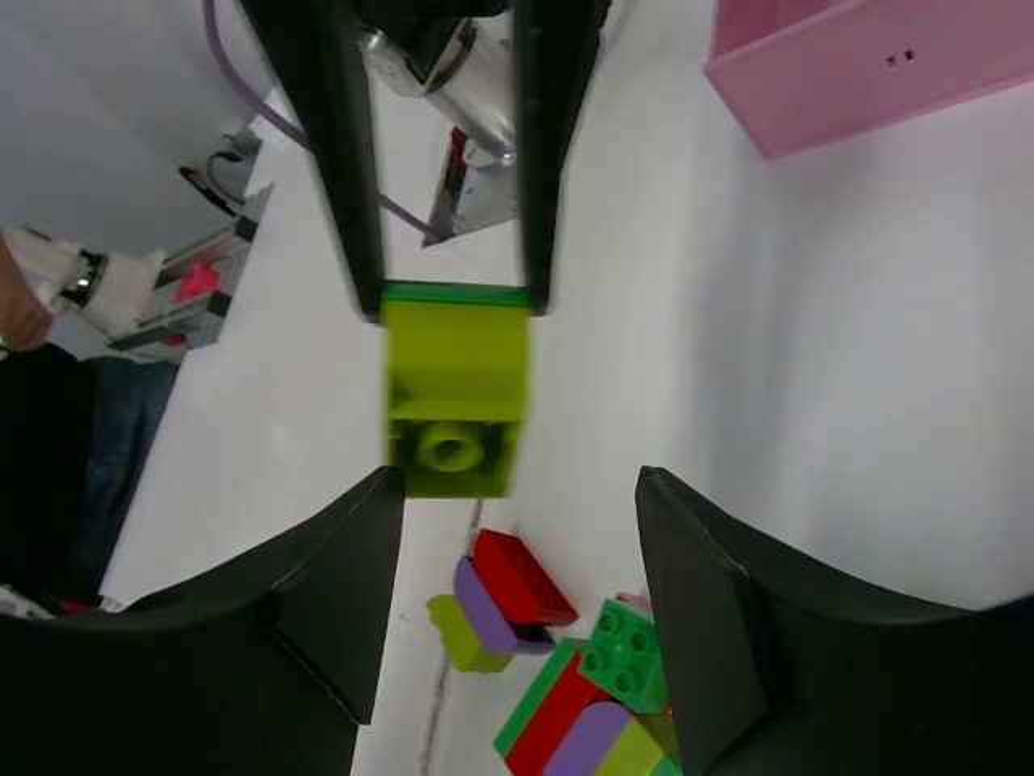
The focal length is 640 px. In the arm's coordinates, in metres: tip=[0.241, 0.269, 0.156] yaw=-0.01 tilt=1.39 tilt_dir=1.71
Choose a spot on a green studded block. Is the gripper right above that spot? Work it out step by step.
Green studded block: pixel (458, 354)
Where the gripper would land: (516, 488)
Offset right in the image ≈ 0.008 m (measured parallel to the ground, though from here the point appears left of the landing spot)
Offset up in the image ≈ 0.020 m
Image right, in the arm's axes = (cos(yaw), sin(yaw)) = (cos(-0.01), sin(-0.01)) = (1.000, -0.010)
Image up, in the arm's axes = (-sin(yaw), cos(yaw)) = (0.010, 1.000)
Move = offset right × image right + offset up × image up = 0.008 × (1.000, -0.010) + 0.020 × (0.010, 1.000) = (0.008, 0.020) m
Target = tip + move = (0.241, 0.269) + (0.008, 0.020) = (0.249, 0.289) m
Length of the move = √(0.008² + 0.020²) = 0.022 m
Lined up (within 0.02 m)? 0.022 ≥ 0.02, so no
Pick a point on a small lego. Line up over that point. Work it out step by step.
Small lego: pixel (519, 582)
Where the gripper would land: (516, 488)
Offset right in the image ≈ -0.118 m
Offset up in the image ≈ 0.015 m (measured parallel to the ground, though from here the point appears below the landing spot)
Image right, in the arm's axes = (cos(yaw), sin(yaw)) = (cos(-0.01), sin(-0.01)) = (1.000, -0.010)
Image up, in the arm's axes = (-sin(yaw), cos(yaw)) = (0.010, 1.000)
Move = offset right × image right + offset up × image up = -0.118 × (1.000, -0.010) + 0.015 × (0.010, 1.000) = (-0.118, 0.016) m
Target = tip + move = (0.241, 0.269) + (-0.118, 0.016) = (0.123, 0.285) m
Length of the move = √((-0.118)² + 0.016²) = 0.119 m
Lined up already (within 0.02 m)? 0.119 ≥ 0.02, so no
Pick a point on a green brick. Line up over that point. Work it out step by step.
Green brick: pixel (569, 647)
Where the gripper would land: (516, 488)
Offset right in the image ≈ -0.088 m (measured parallel to the ground, though from here the point appears right of the landing spot)
Offset up in the image ≈ -0.018 m
Image right, in the arm's axes = (cos(yaw), sin(yaw)) = (cos(-0.01), sin(-0.01)) = (1.000, -0.010)
Image up, in the arm's axes = (-sin(yaw), cos(yaw)) = (0.010, 1.000)
Move = offset right × image right + offset up × image up = -0.088 × (1.000, -0.010) + (-0.018) × (0.010, 1.000) = (-0.088, -0.017) m
Target = tip + move = (0.241, 0.269) + (-0.088, -0.017) = (0.153, 0.252) m
Length of the move = √((-0.088)² + (-0.017)²) = 0.090 m
Lined up already (within 0.02 m)? 0.090 ≥ 0.02, so no
